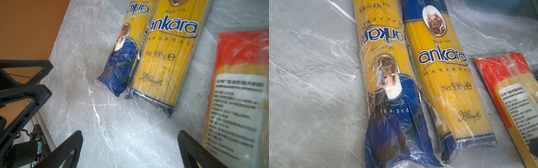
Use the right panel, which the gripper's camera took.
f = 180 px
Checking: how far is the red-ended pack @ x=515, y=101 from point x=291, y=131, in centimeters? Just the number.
28.0
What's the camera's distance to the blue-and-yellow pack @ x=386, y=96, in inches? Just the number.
7.8
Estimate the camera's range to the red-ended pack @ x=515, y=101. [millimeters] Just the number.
253
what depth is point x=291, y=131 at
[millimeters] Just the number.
187
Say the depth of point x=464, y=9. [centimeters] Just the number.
34.7
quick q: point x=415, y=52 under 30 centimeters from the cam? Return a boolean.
true
